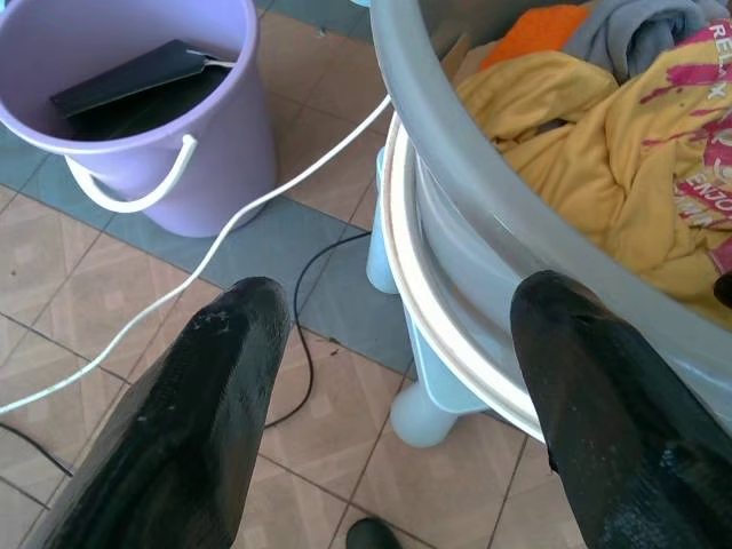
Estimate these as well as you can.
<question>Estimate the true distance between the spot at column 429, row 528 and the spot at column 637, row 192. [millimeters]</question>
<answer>554 mm</answer>
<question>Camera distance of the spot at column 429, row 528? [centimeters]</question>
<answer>64.1 cm</answer>
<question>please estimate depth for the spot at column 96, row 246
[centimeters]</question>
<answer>80.7 cm</answer>
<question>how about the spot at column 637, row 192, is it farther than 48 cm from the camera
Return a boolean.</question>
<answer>False</answer>
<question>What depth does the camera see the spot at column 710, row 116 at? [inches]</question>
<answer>10.8 in</answer>
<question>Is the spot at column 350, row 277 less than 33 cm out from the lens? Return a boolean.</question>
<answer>False</answer>
